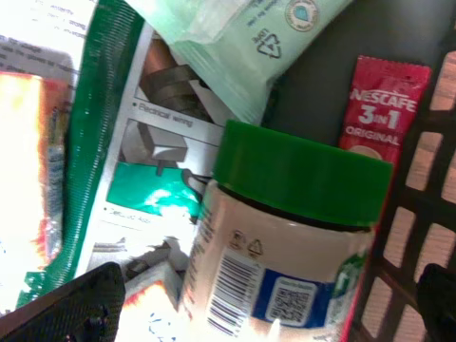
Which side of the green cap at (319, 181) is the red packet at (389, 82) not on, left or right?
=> left
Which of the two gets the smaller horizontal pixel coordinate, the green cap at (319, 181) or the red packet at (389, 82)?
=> the green cap
